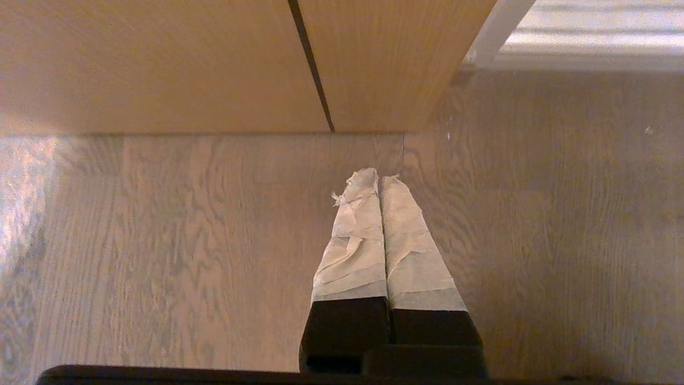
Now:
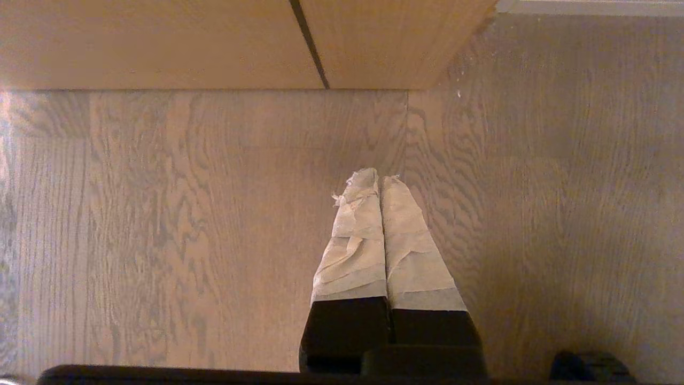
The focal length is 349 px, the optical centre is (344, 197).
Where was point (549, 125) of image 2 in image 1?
[530, 161]
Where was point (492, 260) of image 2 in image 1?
[488, 287]
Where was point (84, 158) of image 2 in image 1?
[113, 193]
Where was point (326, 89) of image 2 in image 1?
[331, 131]
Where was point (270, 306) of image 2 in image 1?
[277, 333]
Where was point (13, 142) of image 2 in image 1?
[53, 180]
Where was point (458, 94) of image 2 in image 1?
[448, 136]
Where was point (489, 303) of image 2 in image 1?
[488, 329]
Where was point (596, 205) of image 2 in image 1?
[581, 233]
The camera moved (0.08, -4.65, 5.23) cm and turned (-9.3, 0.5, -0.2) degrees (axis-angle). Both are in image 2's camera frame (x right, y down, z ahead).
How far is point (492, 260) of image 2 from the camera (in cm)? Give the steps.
Match in image 1: (488, 287)
Lens distortion: small
With the camera's turn undone = (488, 287) rotated by (9.3, -0.5, 0.2) degrees = (480, 229)
Parallax in y = 229 − 260 = -31 px
Pixels from centre = 229 − 197 = 32 px
Depth = (focal length × move down − pixels from centre × move ahead) / parallax = (349 × (-4.65) − 32 × 5.23) / (-31) = (-1622.85 − 167.36) / (-31) = -1790.21 / (-31) = 57.7 cm
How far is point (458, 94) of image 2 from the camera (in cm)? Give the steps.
Match in image 1: (448, 136)
Lens distortion: small
With the camera's turn undone = (448, 136) rotated by (9.3, -0.5, 0.2) degrees = (449, 76)
Parallax in y = 76 − 94 = -18 px
Pixels from centre = 76 − 197 = -121 px
Depth = (focal length × move down − pixels from centre × move ahead) / parallax = (349 × (-4.65) − (-121) × 5.23) / (-18) = (-1622.85 − (-632.83)) / (-18) = -990.02 / (-18) = 55.0 cm
